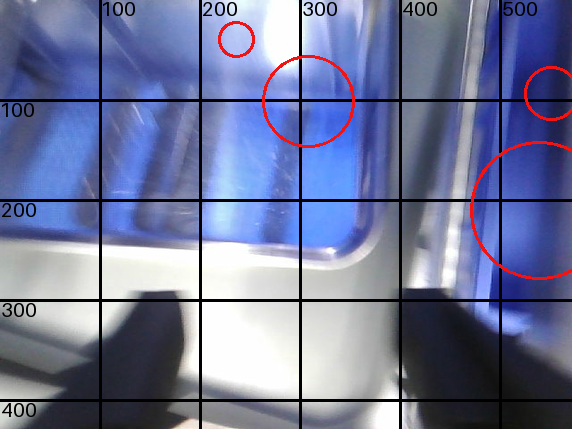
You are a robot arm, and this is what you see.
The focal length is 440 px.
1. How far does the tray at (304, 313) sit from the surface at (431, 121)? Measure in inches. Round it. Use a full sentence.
The segment joining the surface at (431, 121) and the tray at (304, 313) has a length of 5 inches.
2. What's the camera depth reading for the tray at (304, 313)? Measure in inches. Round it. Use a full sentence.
In camera coordinates, the tray at (304, 313) has a depth of 9 inches.
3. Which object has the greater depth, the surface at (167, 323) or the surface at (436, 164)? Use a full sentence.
Between the surface at (167, 323) and the surface at (436, 164), the greater distance from the camera belongs to the surface at (436, 164).
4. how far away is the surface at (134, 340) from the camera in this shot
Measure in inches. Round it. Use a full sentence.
The surface at (134, 340) has a depth from the camera of 4 inches.
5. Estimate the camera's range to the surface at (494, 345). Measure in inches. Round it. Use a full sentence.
From the lens, the surface at (494, 345) is about 3 inches away.
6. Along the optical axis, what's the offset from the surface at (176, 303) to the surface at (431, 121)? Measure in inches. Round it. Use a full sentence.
Relative to the camera, the surface at (431, 121) is deeper than the surface at (176, 303) by 5 inches.
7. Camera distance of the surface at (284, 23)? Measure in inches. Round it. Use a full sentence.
In this image, the depth of the surface at (284, 23) is roughly 11 inches.
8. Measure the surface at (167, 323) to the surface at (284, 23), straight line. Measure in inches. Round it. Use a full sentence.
The real-world distance between the surface at (167, 323) and the surface at (284, 23) is approximately 9 inches.
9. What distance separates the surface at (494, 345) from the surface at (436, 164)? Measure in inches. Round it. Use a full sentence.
The surface at (494, 345) and the surface at (436, 164) are 6 inches apart.
